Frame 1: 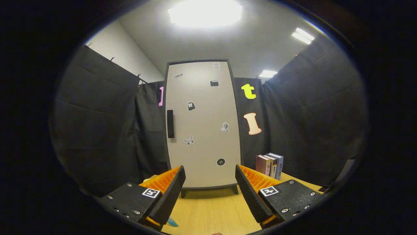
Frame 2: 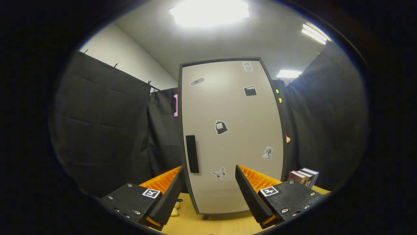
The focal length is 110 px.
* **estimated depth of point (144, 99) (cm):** 124.4
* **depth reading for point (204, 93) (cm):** 37.0
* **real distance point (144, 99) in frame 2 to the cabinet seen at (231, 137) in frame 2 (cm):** 141.2
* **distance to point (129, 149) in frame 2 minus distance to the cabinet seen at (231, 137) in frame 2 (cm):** 52.7
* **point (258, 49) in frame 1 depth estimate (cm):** 175.2
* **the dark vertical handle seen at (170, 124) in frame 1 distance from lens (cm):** 46.4
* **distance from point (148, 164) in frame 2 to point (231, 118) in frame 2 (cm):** 119.0
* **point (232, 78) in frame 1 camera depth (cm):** 52.5
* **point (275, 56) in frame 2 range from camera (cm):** 169.1
